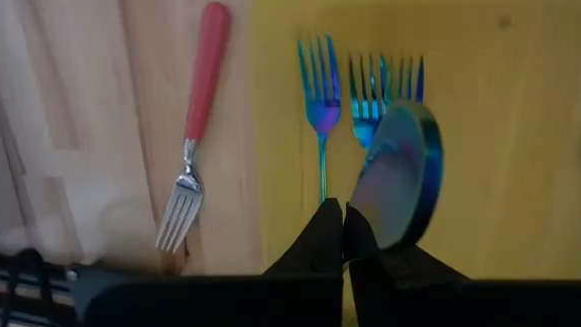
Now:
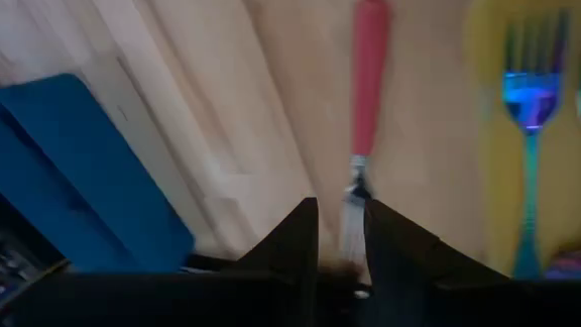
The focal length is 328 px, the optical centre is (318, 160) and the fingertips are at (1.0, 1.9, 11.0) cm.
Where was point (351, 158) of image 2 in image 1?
[184, 142]
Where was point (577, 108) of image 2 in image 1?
[351, 121]
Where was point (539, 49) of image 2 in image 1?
[321, 67]
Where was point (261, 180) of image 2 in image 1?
[93, 157]
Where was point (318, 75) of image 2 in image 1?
[168, 59]
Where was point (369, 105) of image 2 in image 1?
[205, 91]
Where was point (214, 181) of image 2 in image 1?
[41, 156]
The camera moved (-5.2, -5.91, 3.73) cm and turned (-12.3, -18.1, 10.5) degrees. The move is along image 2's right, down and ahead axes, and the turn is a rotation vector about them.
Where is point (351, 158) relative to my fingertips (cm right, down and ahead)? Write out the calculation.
In image 1: (184, 142)
Lens distortion: small
With the camera's turn undone = (184, 142) rotated by (12.3, 18.1, -10.5) degrees = (285, 88)
Parallax in y = 88 - 158 = -70 px
Pixels from centre = 88 - 160 = -72 px
Depth = (focal length × move down - pixels from centre × move ahead) / parallax = (328 × (-5.91) - (-72) × 3.73) / (-70) = (-1938.48 - (-268.56)) / (-70) = -1669.92 / (-70) = 23.9 cm
Right of the camera = (x - centre x) × depth / focal length = (351 - 318) × 23.9 / 328 = 2.4 cm
Down from the camera = (y - centre y) × depth / focal length = (158 - 160) × 23.9 / 328 = -0.1 cm
Offset = (right, down, depth) - fingertips = (2.4, -0.1, 23.9) - (1.0, 1.9, 11.0) = (1.4, -2.0, 12.9) cm
Is that point where the fingertips would close? no
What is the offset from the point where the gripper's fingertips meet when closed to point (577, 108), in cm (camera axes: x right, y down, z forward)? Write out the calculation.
In image 1: (351, 121)
Lens distortion: small
With the camera's turn undone = (351, 121) rotated by (12.3, 18.1, -10.5) degrees = (452, 23)
Parallax in x = 452 - 577 = -125 px
Pixels from centre = 452 - 318 = 134 px
Depth = (focal length × move right - pixels from centre × move ahead) / parallax = (328 × (-5.2) - 134 × 3.73) / (-125) = (-1705.6 - 499.82) / (-125) = -2205.42 / (-125) = 17.6 cm
Right of the camera ≈ 14.1 cm
Down from the camera ≈ -2.9 cm
Offset = (right, down, depth) - fingertips = (14.1, -2.9, 17.6) - (1.0, 1.9, 11.0) = (13.1, -4.8, 6.6) cm
Is that point where the fingertips would close? no
